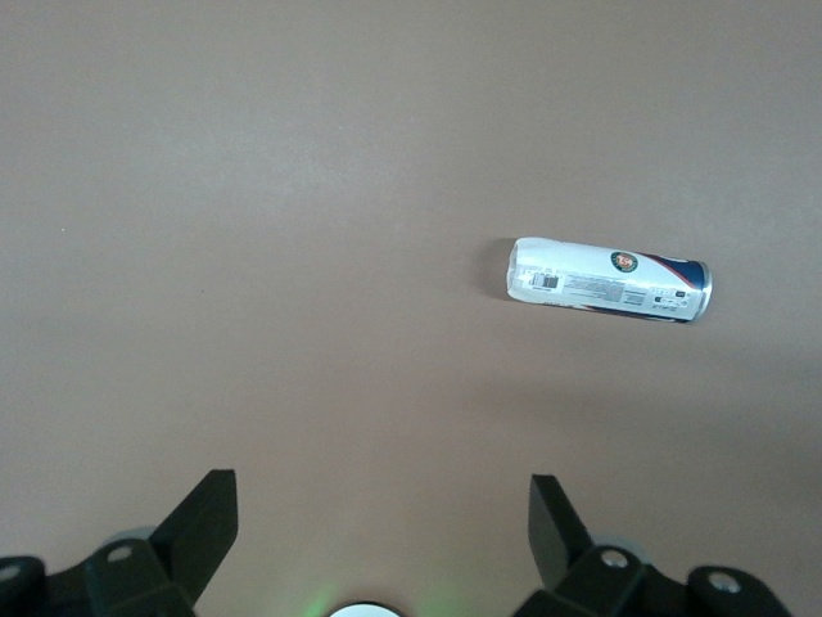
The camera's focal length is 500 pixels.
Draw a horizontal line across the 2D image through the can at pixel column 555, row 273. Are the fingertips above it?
no
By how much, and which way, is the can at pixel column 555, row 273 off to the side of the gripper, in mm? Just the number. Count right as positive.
+164
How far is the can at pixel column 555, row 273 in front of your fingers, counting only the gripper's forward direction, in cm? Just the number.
39.0
